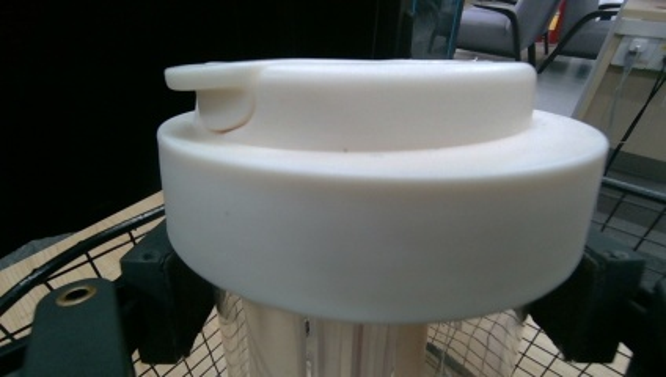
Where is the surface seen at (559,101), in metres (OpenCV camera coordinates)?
(1.543, -0.589, 2.297)

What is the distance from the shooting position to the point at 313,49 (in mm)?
1254

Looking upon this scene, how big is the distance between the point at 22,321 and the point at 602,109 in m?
1.462

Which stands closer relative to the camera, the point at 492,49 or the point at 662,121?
the point at 662,121

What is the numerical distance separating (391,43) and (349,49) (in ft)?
0.481

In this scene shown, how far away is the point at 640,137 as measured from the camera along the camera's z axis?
1.080m

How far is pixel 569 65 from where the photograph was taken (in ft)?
10.024

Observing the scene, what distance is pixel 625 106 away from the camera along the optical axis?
106.5 cm

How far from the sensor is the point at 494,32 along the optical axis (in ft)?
8.786

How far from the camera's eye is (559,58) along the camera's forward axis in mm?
3260

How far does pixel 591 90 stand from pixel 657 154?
11.26 inches

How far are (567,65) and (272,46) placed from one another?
3037 millimetres

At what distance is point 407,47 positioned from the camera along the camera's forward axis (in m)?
1.229

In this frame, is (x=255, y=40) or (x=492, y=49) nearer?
(x=255, y=40)

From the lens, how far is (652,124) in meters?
1.049

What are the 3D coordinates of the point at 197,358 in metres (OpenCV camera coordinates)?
(-0.097, 0.122, 0.243)

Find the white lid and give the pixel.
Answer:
[377,212]
